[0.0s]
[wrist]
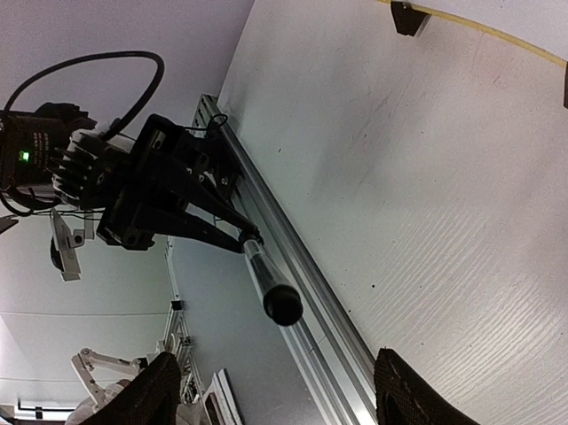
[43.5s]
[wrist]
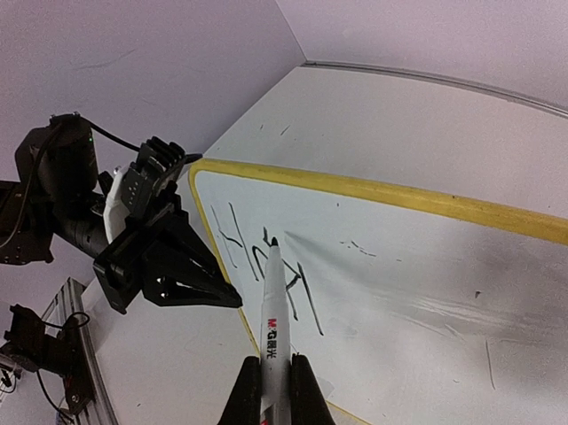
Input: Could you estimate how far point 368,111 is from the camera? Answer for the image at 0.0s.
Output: The depth is 27.8 centimeters.
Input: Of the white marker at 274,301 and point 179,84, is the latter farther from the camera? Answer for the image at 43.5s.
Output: Yes
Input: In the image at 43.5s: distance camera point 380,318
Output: I'd estimate 12.9 centimeters.
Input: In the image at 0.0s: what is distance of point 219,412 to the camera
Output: That's 52.7 centimeters.
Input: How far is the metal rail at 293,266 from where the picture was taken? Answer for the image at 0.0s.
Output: The camera is 35.8 centimeters from the metal rail at 293,266.
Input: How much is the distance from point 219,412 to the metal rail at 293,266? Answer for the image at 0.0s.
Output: Around 40.9 centimeters, point to point.
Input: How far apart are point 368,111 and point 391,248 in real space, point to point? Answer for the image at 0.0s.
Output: Close to 13.3 centimeters.
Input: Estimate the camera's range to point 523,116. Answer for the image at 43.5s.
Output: It's roughly 30.7 centimeters from the lens.
